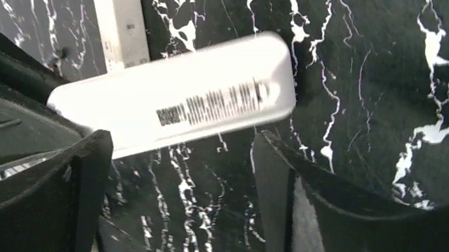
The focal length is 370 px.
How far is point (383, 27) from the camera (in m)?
0.170
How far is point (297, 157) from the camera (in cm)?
10.9
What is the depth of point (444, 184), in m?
0.170
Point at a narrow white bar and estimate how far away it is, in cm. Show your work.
Position in the image: (115, 14)
Endpoints: (97, 15), (141, 7)
Size in the image = √((141 − 97)² + (15 − 7)²) = 45 px
True size ≈ 3.4 cm
Distance = focal length × true size / size in the image = 370 × 3.4 / 45 = 28.0 cm
